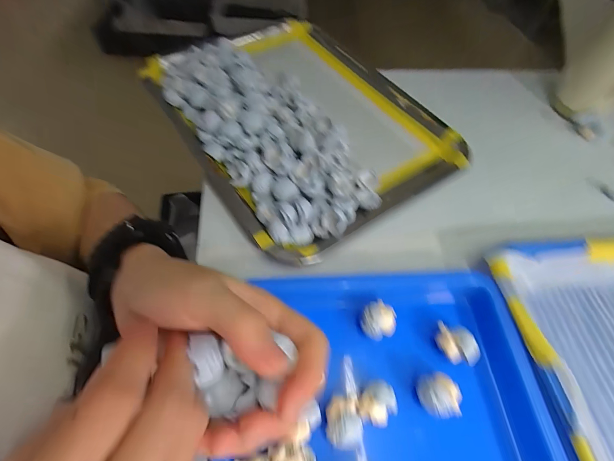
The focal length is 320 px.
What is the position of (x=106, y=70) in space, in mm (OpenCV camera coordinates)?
(-775, -621, 1266)

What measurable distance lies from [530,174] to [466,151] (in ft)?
1.310

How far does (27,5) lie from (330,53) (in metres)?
1.297

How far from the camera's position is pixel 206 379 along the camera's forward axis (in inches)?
5.91

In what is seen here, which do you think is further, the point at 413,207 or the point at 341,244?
the point at 413,207

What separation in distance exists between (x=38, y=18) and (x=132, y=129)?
457 mm

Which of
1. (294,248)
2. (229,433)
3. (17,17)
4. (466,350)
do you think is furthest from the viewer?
(17,17)

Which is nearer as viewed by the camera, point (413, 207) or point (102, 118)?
point (413, 207)

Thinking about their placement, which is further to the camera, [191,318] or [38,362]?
[38,362]

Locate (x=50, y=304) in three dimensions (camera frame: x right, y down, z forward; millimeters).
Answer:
(-150, 44, 191)

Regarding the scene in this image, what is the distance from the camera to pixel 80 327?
0.201 meters

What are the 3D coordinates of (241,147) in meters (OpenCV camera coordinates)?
(-0.065, -0.082, 0.320)

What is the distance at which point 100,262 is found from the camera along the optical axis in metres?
0.201

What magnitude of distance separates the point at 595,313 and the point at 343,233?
228mm

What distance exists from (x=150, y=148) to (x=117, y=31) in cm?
65.7

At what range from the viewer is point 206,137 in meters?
0.336

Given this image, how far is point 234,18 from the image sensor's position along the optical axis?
1369 millimetres

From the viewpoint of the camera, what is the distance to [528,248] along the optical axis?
278 mm

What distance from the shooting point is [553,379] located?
216mm

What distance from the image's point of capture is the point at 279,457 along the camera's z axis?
0.628 ft

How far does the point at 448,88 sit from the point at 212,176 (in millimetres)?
411

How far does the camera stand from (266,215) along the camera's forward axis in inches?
11.50

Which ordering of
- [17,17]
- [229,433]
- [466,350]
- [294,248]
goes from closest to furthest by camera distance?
[229,433] < [466,350] < [294,248] < [17,17]
